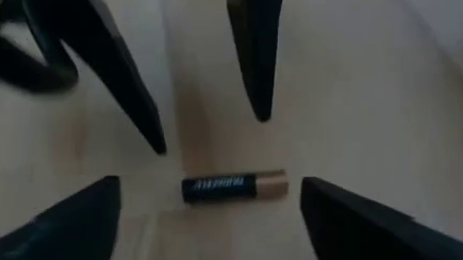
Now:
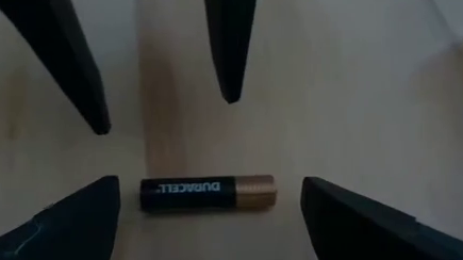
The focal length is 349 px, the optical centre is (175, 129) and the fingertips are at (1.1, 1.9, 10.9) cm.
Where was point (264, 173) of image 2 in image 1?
[281, 168]
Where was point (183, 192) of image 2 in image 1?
[214, 187]
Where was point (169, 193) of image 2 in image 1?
[203, 188]
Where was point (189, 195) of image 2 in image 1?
[218, 189]
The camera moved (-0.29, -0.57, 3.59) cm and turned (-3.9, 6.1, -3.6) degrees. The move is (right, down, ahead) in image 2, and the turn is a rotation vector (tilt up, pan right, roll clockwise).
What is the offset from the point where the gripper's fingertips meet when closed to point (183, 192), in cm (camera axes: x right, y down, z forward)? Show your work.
Match in image 1: (214, 187)
Lens distortion: small
With the camera's turn undone = (214, 187) rotated by (3.9, -6.1, 3.6) degrees = (174, 164)
Shift in y = 164 − 192 = -28 px
Pixels from centre = 164 − 129 = 35 px
Depth = (focal length × move down − pixels from centre × move ahead) / shift = (349 × (-0.57) − 35 × 3.59) / (-28) = (-198.93 − 125.65) / (-28) = -324.58 / (-28) = 11.6 cm
Right of the camera = (x − centre x) × depth / focal length = (183 − 175) × 11.6 / 349 = 0.3 cm
Down from the camera = (y − centre y) × depth / focal length = (192 − 129) × 11.6 / 349 = 2.1 cm
From the fingertips = (right, down, depth) − fingertips = (0.3, 2.1, 11.6) − (1.1, 1.9, 10.9) = (-0.8, 0.2, 0.7) cm
Between the fingers? maybe
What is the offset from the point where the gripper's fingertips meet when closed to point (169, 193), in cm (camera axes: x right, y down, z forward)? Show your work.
Match in image 1: (203, 188)
Lens distortion: small
With the camera's turn undone = (203, 188) rotated by (3.9, -6.1, 3.6) degrees = (163, 164)
Shift in y = 164 − 193 = -29 px
Pixels from centre = 164 − 129 = 35 px
Depth = (focal length × move down − pixels from centre × move ahead) / shift = (349 × (-0.57) − 35 × 3.59) / (-29) = (-198.93 − 125.65) / (-29) = -324.58 / (-29) = 11.2 cm
Right of the camera = (x − centre x) × depth / focal length = (169 − 175) × 11.2 / 349 = -0.2 cm
Down from the camera = (y − centre y) × depth / focal length = (193 − 129) × 11.2 / 349 = 2.1 cm
From the fingertips = (right, down, depth) − fingertips = (-0.2, 2.1, 11.2) − (1.1, 1.9, 10.9) = (-1.3, 0.2, 0.3) cm
Between the fingers? yes
